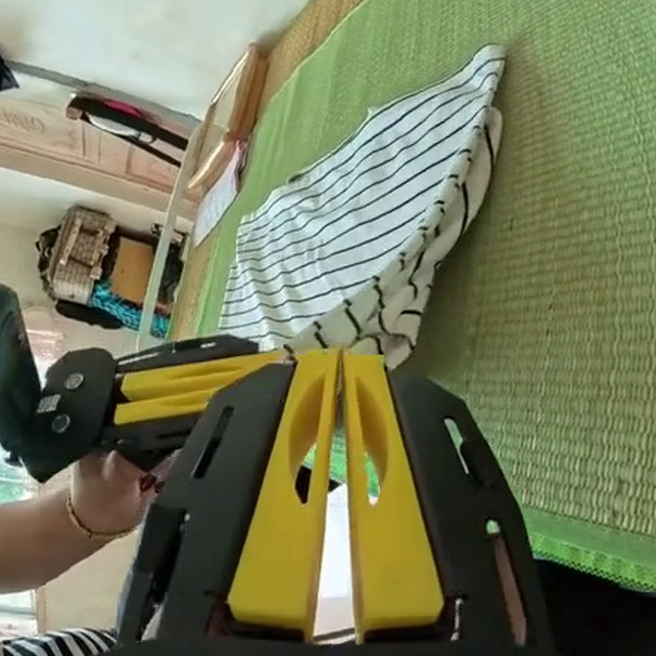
I want to know how far the spot at pixel (64, 150) is from the camera. In centimeters, please. Tell me briefly. Answer: Depth: 194 cm.
At what distance from the camera does the spot at pixel (469, 601) appear (centimeters)? Tell me briefly. Answer: Its depth is about 6 cm.
Need the closer of the spot at pixel (362, 220) and the spot at pixel (276, 530) to the camera. Tell me briefly. Answer: The spot at pixel (276, 530), by the look of it.
Give the depth of the spot at pixel (514, 457) relative to the camera. In centimeters, please. Tell me briefly. Answer: It's roughly 24 cm from the lens.
If you stretched a string from the spot at pixel (440, 536) straight to the spot at pixel (385, 211), how long would it be (centimeters)? Tell me briefly. Answer: Looks like 40 cm.
distance from camera to the spot at pixel (440, 536) (centimeters)? Tell me briefly. Answer: About 7 cm.
Would you say the spot at pixel (385, 211) lies more than 20 cm from where the camera is? Reply YES or NO. Answer: YES
